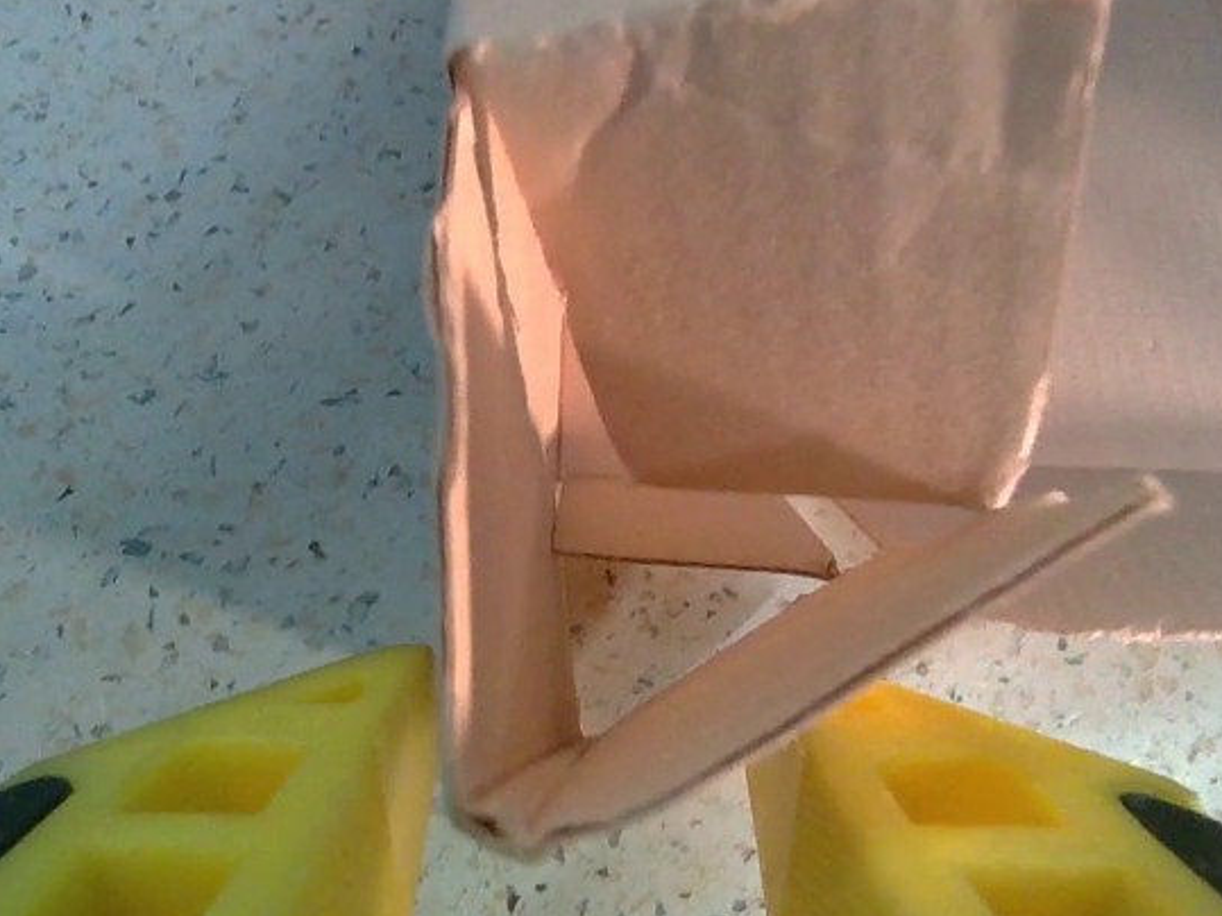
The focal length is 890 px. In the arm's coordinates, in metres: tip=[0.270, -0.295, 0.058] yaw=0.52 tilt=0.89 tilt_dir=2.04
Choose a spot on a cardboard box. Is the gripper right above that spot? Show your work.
Cardboard box: at (771, 82)
Spot straight below the gripper: (574, 719)
Offset right in the picture ≈ 0.010 m
Offset up in the picture ≈ 0.035 m
Picture right, in the arm's axes = (cos(yaw), sin(yaw)) = (cos(0.52), sin(0.52)) = (0.868, 0.497)
Picture up, in the arm's axes = (-sin(yaw), cos(yaw)) = (-0.497, 0.868)
Move = offset right × picture right + offset up × picture up = 0.010 × (0.868, 0.497) + 0.035 × (-0.497, 0.868) = (-0.009, 0.035) m
Target = tip + move = (0.270, -0.295) + (-0.009, 0.035) = (0.261, -0.260) m
Length of the move = √((-0.009)² + 0.035²) = 0.036 m
Lined up (within 0.02 m)? 0.036 ≥ 0.02, so no
